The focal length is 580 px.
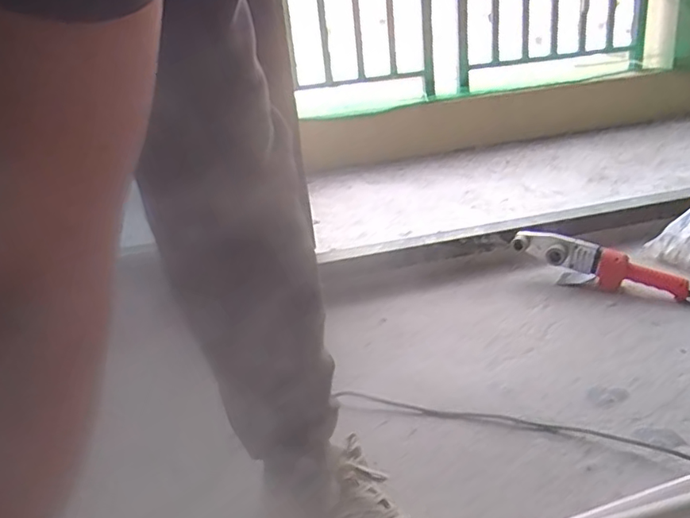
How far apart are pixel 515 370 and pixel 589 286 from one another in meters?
0.338

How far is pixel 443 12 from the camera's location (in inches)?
95.76

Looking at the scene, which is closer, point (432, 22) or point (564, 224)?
point (564, 224)

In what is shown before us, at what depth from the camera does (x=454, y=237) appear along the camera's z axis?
51.25 inches

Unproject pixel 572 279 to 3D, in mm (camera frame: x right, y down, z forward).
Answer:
(482, 43, 1213)

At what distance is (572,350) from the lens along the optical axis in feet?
3.339

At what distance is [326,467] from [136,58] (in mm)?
478

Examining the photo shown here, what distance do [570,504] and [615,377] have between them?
0.320 meters

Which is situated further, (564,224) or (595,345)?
(564,224)

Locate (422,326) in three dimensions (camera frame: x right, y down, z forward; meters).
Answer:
(0.152, 0.132, 1.130)

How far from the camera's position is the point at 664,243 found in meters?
1.235

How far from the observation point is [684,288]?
1.092 m

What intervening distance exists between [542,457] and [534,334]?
0.311 metres

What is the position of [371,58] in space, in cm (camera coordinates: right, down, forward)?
(11.5, -86.8, 252.1)

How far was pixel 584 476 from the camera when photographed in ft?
2.412

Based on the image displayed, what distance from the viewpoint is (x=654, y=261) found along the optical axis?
1251mm

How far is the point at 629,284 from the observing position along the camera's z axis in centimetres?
113.7

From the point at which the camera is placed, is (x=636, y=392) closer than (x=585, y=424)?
No

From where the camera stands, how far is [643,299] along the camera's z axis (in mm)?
1108

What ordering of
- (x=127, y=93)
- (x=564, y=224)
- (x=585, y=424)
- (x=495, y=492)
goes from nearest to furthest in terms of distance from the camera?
(x=127, y=93) < (x=495, y=492) < (x=585, y=424) < (x=564, y=224)

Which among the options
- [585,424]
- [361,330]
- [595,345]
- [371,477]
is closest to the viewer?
[371,477]

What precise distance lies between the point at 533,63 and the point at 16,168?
252.3 centimetres

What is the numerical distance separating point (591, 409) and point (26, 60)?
845 mm
